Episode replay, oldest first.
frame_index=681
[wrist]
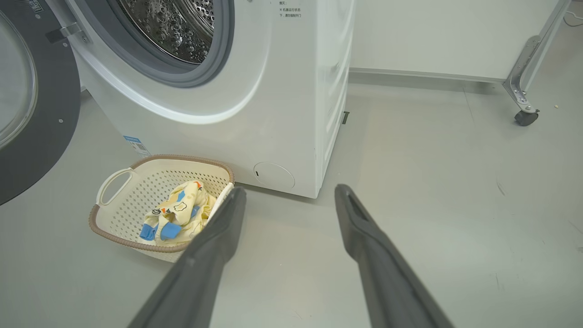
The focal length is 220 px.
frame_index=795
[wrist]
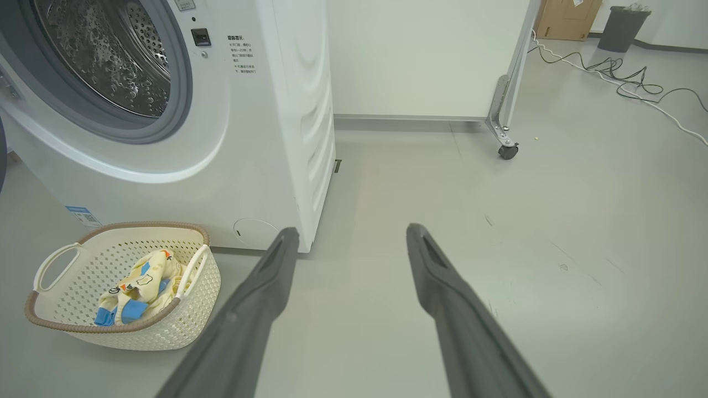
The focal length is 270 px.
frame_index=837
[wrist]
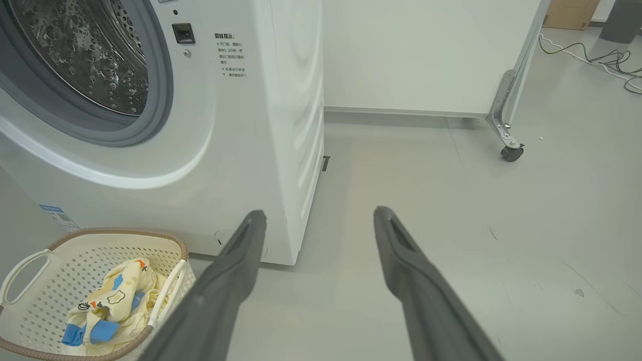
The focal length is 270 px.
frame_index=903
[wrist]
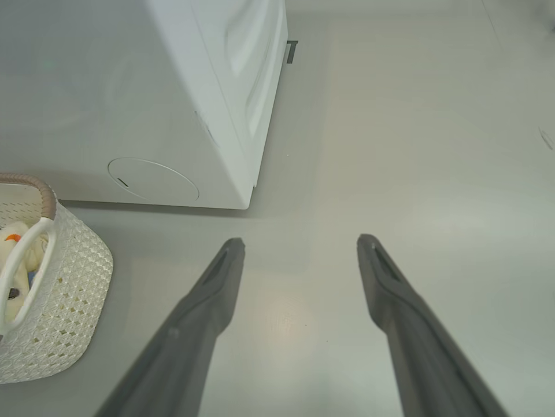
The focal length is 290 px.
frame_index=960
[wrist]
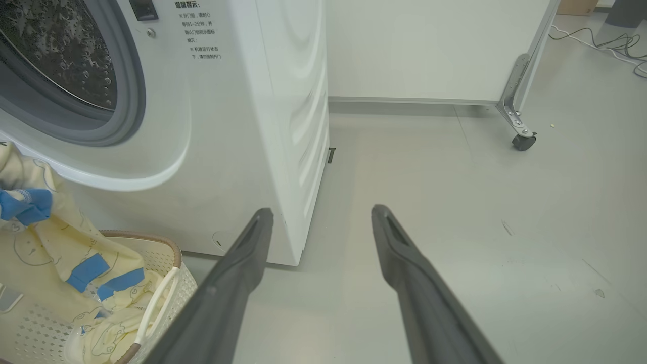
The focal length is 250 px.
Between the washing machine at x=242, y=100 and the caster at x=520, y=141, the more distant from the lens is the caster.
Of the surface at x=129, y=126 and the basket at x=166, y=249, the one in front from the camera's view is the surface at x=129, y=126.
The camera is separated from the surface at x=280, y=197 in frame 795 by 51cm.
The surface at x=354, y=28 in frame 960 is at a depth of 74cm.
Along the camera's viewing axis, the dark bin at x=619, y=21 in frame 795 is 197cm out.
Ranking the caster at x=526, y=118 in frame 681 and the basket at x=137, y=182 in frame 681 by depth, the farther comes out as the caster.
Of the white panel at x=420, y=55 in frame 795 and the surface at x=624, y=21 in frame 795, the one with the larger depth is the surface at x=624, y=21 in frame 795.
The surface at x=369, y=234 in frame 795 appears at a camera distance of 70cm.
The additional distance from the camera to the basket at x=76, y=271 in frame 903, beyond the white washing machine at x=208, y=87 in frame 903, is 8cm.
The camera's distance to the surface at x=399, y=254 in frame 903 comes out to 36cm.
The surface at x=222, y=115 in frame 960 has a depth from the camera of 26cm.
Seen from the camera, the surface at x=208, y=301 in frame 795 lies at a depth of 52cm.
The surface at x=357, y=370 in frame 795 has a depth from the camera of 47cm.
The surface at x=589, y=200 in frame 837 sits 72cm from the camera.
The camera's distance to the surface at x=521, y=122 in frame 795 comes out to 115cm.
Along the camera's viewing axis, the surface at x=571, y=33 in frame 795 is 226cm out.
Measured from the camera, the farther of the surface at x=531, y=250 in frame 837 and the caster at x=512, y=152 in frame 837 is the caster at x=512, y=152 in frame 837.
